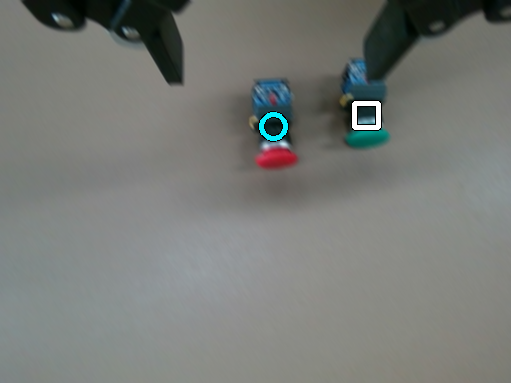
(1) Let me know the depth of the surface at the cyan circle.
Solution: Approximately 29.5 centimetres.
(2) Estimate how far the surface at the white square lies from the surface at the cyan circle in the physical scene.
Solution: I'd say 8.7 centimetres.
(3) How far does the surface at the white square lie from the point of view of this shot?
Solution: The camera is 28.8 centimetres from the surface at the white square.
